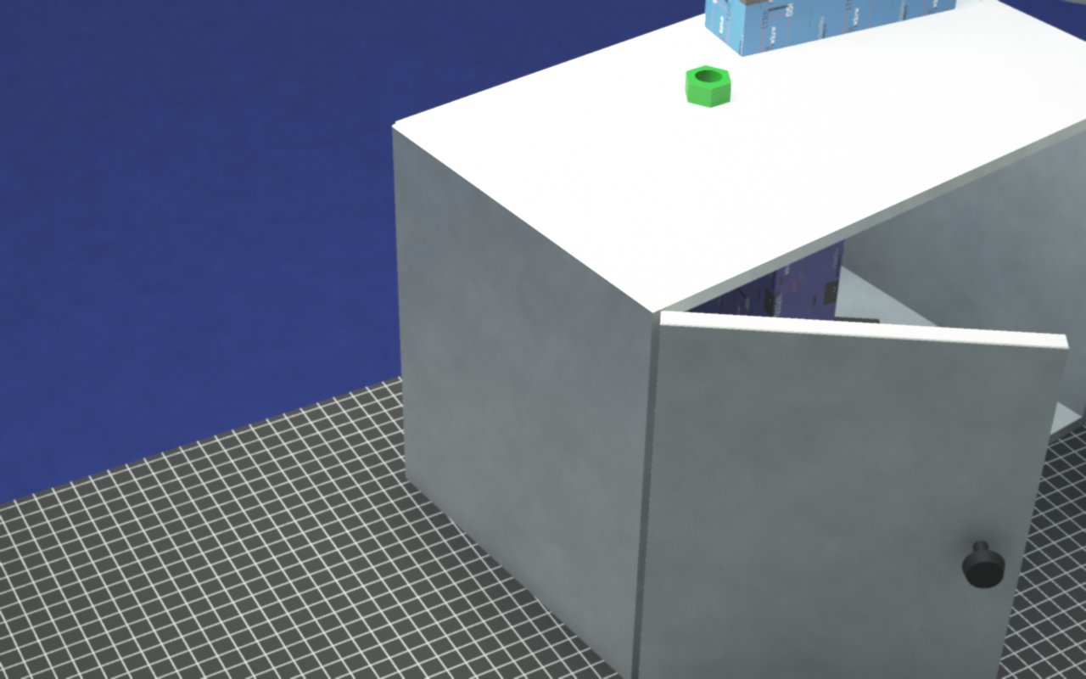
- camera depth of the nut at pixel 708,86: 1.37 metres
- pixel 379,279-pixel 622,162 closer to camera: pixel 622,162
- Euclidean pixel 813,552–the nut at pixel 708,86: 0.35 metres
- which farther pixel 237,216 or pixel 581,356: pixel 237,216
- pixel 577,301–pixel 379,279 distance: 2.20 metres
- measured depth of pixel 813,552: 1.25 metres
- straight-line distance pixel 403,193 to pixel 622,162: 0.17 metres
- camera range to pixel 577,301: 1.23 metres
